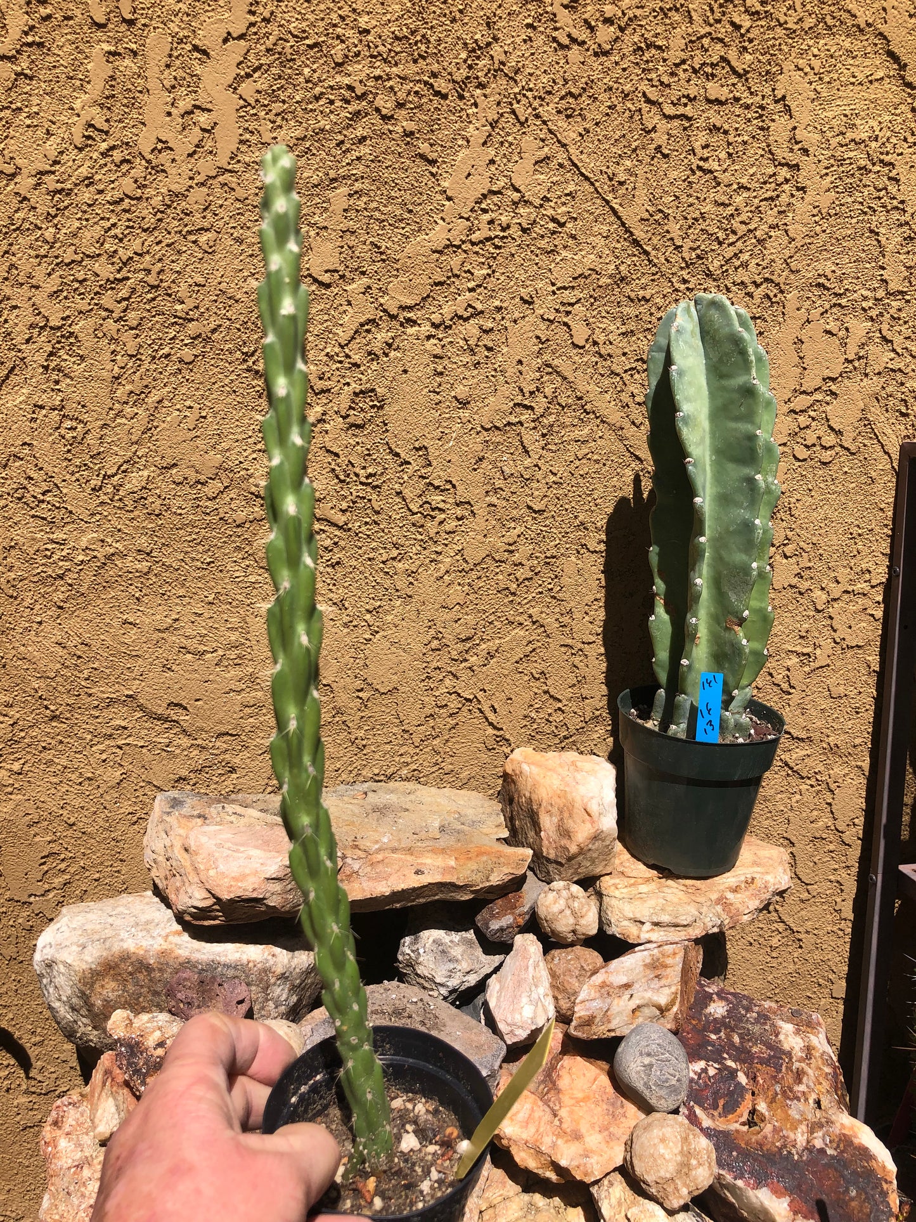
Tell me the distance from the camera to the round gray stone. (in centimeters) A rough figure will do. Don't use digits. eighty centimetres
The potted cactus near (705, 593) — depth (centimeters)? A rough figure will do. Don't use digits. eighty-seven centimetres
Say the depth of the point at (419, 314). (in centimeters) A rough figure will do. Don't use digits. eighty-eight centimetres
